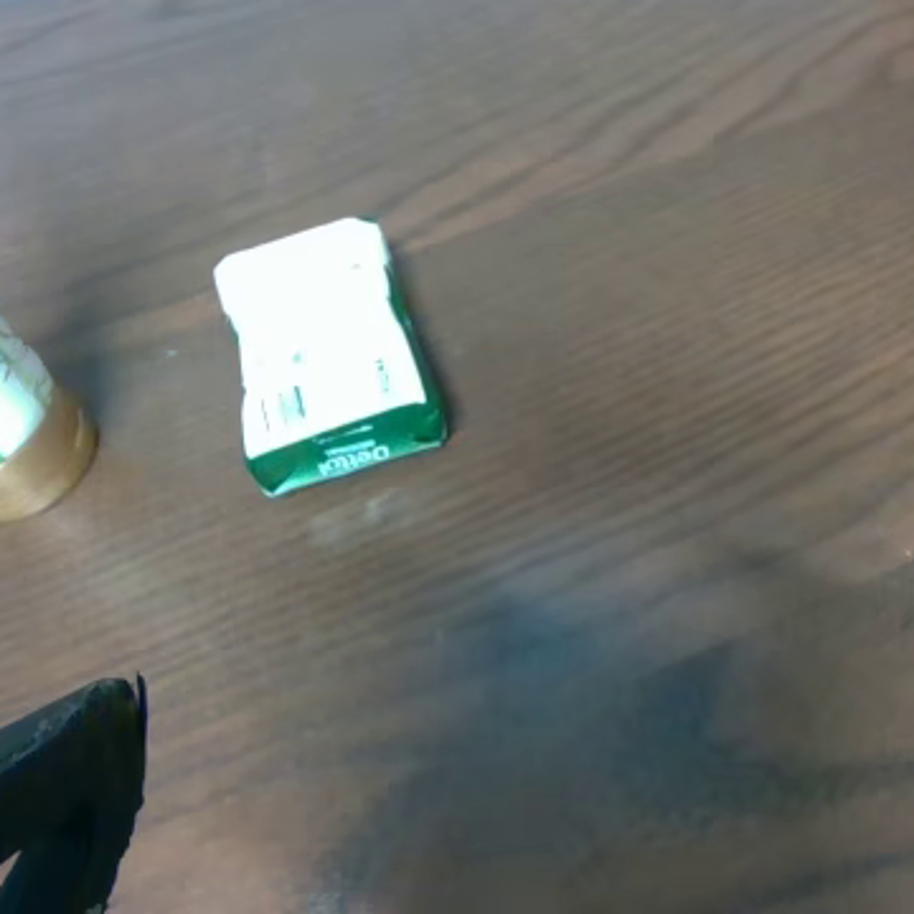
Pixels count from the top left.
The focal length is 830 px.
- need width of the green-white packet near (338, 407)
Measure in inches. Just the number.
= 2.0
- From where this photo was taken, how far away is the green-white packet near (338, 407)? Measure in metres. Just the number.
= 0.234
